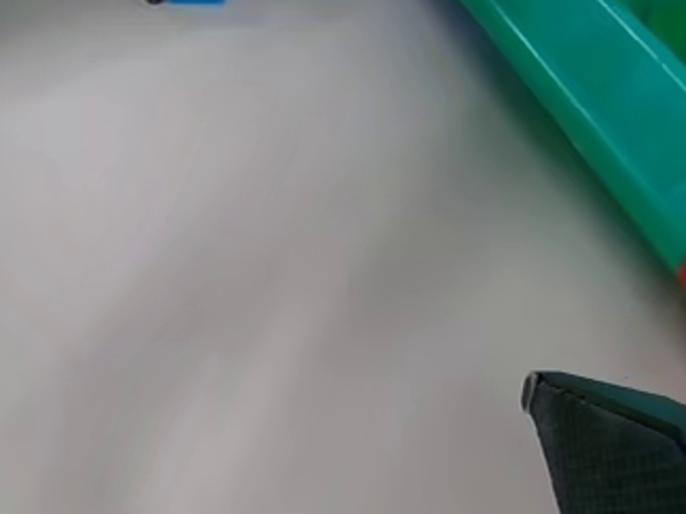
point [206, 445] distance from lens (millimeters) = 176
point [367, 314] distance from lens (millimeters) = 207
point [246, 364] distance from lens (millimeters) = 192
